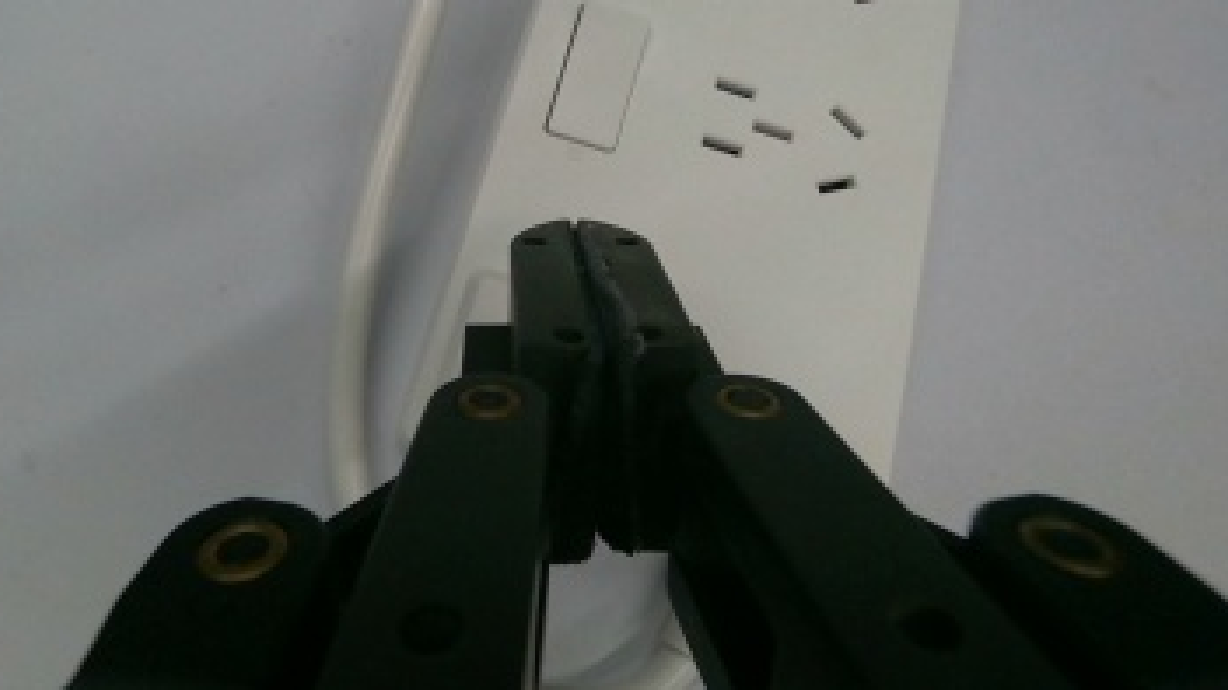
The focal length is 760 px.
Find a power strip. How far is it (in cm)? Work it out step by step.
Position in the image: (725, 110)
Opposite edges: (500, 112), (933, 175)
Size in pixels = √((933 - 500)² + (175 - 112)²) = 438 px
Physical size ≈ 8.4 cm
Depth = focal length · physical size / size in pixels = 760 · 8.4 / 438 = 14.6 cm
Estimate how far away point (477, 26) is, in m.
0.17
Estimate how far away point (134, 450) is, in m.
0.14
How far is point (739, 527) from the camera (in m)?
0.06
